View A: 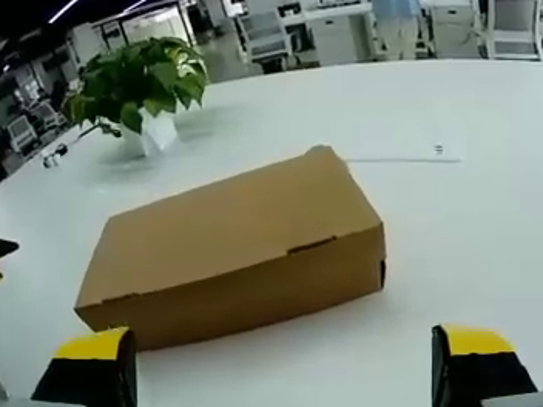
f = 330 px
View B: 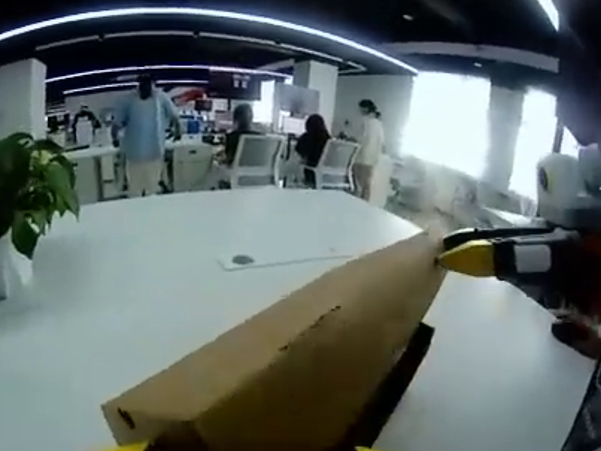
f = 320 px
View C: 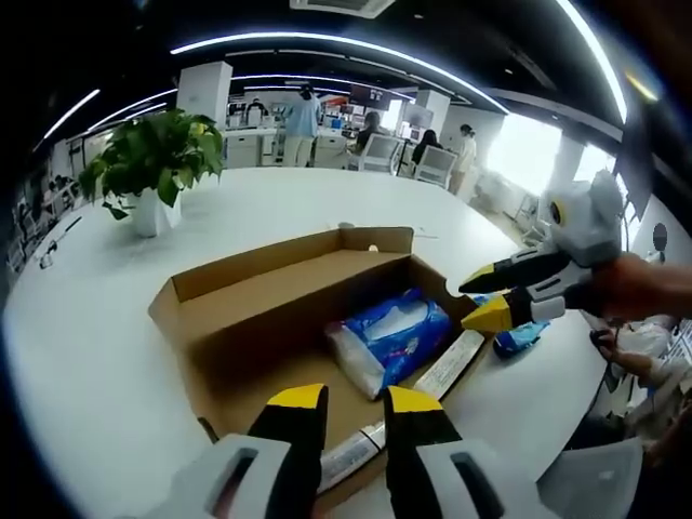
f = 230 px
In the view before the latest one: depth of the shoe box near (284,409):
0.092 metres
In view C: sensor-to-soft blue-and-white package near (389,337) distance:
0.228 metres
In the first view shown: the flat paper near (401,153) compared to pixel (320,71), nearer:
The flat paper near (401,153)
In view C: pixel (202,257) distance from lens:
0.348 metres
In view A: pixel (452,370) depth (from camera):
0.079 metres
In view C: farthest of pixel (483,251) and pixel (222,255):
Pixel (483,251)
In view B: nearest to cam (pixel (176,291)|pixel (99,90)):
Pixel (176,291)
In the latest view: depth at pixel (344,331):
0.239 metres
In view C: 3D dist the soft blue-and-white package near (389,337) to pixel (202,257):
0.354 metres
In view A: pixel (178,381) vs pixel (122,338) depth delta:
0.181 metres
